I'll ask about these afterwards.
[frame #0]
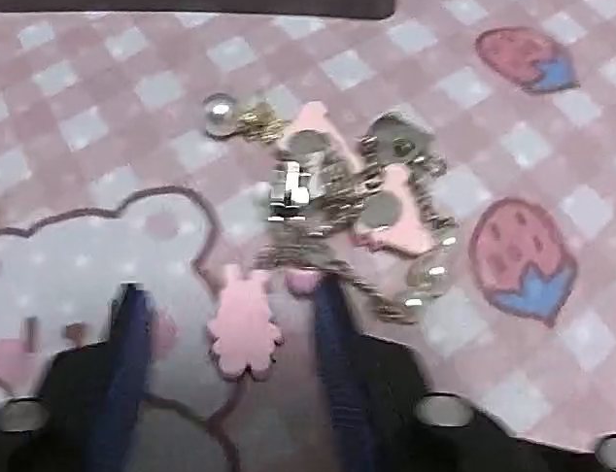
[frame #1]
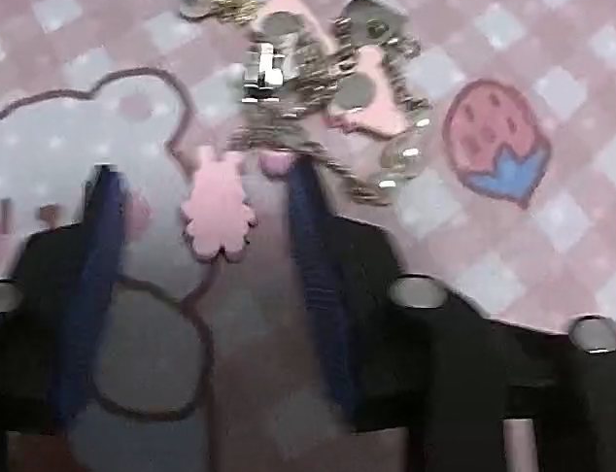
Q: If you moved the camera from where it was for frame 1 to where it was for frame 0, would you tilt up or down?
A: up
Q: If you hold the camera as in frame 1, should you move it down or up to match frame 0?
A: up
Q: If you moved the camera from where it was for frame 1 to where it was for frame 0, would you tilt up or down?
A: up
